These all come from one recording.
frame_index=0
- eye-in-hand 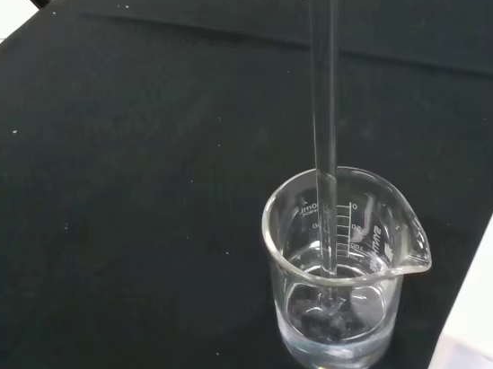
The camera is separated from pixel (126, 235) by 377 mm.
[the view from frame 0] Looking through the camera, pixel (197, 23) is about 544 mm away.
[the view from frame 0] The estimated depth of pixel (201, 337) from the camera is 321 mm.
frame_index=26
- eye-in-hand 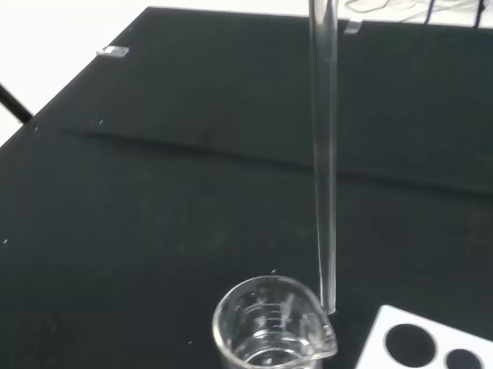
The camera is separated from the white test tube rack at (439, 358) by 319 mm.
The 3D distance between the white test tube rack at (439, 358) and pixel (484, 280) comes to 164 mm.
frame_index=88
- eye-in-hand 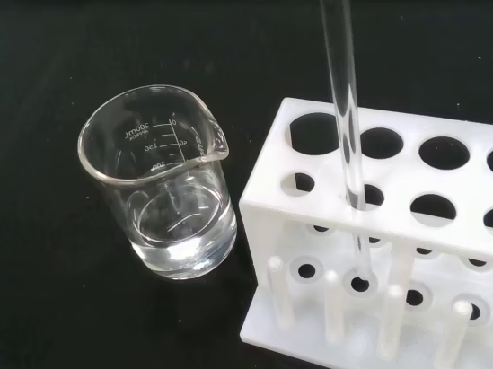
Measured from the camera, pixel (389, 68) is 415 mm away.
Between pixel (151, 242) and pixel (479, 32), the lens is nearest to pixel (151, 242).
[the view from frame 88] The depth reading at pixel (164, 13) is 498 mm.
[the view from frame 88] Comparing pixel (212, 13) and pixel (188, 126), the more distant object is pixel (212, 13).
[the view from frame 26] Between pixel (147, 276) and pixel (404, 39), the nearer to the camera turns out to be pixel (147, 276).
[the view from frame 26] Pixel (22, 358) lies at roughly 444 mm from the camera.
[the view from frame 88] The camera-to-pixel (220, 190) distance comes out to 304 mm.
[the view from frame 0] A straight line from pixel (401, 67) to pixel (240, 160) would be 167 mm long.
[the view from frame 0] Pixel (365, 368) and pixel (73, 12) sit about 474 mm from each other.
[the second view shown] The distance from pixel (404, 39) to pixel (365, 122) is 198 mm.
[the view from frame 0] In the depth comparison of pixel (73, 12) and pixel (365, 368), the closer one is pixel (365, 368).
